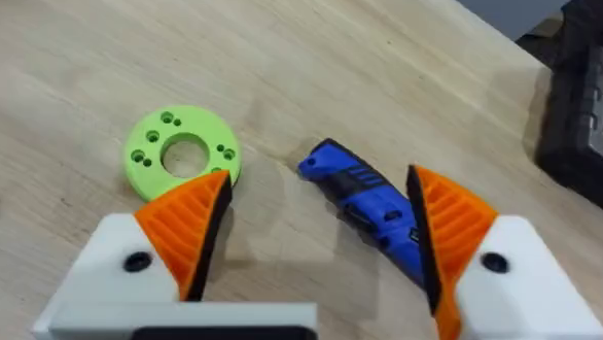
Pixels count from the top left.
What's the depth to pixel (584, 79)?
42.5 cm

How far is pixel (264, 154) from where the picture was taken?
34.3 cm

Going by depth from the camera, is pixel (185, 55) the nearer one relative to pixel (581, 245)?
Yes

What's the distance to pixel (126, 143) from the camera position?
30.9 cm

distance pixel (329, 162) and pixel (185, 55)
16.5 cm

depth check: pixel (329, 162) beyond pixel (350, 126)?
No

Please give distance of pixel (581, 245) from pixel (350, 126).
30.6 cm

